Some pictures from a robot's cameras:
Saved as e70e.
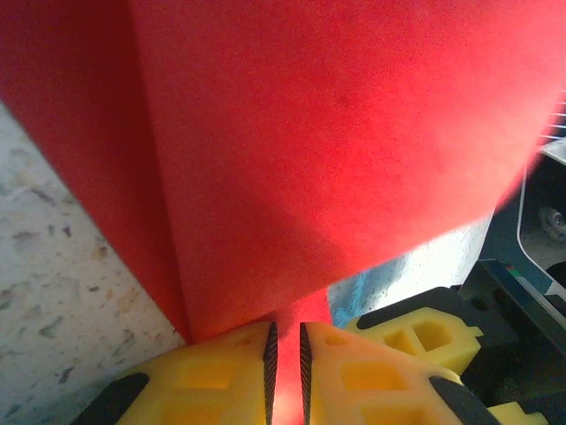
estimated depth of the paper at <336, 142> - 7.9 centimeters.
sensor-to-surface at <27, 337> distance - 4.9 centimeters.
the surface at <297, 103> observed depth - 6.9 centimeters.
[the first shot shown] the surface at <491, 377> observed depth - 12.3 centimeters.
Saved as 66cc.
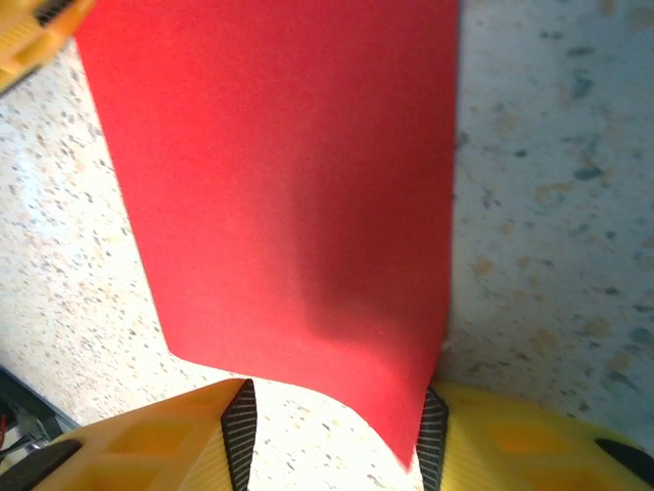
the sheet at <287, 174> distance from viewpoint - 8.4 centimeters.
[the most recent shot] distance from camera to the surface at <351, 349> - 9.6 centimeters.
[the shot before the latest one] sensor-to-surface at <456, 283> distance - 43.2 centimeters.
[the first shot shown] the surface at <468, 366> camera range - 11.4 centimeters.
